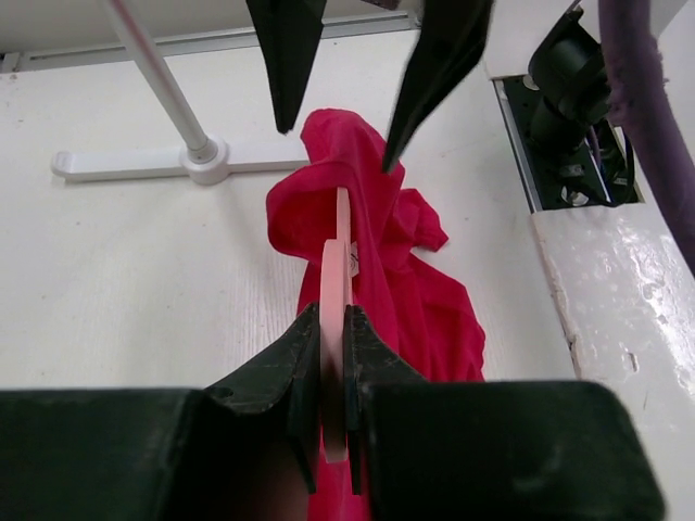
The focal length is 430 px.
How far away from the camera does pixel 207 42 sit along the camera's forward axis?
631mm

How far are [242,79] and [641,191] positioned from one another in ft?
1.706

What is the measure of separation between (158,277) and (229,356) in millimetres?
127

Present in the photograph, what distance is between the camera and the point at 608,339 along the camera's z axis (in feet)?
1.371

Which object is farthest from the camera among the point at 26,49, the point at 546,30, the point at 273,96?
the point at 26,49

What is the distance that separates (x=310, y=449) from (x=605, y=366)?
1.362ft

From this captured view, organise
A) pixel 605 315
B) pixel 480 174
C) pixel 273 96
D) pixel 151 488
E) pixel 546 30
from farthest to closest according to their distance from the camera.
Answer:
pixel 546 30
pixel 480 174
pixel 605 315
pixel 273 96
pixel 151 488

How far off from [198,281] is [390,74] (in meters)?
0.370

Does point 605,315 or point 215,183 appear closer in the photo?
point 605,315

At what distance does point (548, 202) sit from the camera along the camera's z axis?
0.479 m

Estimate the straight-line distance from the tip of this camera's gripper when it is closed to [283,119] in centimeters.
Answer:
13.2

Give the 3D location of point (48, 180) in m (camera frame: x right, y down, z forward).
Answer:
(-0.380, -0.108, 0.528)

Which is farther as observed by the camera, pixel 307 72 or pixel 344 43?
pixel 344 43

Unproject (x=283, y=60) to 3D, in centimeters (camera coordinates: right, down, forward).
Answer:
(-3.3, -10.1, 20.7)

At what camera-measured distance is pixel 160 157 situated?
0.510m

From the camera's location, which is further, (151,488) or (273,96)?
(273,96)

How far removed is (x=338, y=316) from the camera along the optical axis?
0.413 ft

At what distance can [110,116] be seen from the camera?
0.565 meters

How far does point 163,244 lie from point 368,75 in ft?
1.134

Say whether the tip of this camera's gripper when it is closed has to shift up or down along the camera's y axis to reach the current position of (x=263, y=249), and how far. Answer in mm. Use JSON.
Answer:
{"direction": "up", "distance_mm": 36}

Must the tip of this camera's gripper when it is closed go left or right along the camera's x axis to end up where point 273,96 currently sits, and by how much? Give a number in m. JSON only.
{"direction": "left", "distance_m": 0.035}

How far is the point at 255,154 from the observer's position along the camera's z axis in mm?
506

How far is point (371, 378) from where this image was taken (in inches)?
3.24

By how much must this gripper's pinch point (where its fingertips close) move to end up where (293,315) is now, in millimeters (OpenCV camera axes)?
(-54, 35, 296)

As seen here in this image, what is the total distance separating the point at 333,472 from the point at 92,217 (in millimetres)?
404

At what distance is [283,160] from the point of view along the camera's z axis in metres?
0.502

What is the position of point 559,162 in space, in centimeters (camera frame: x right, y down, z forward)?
(24.6, -12.3, 49.7)
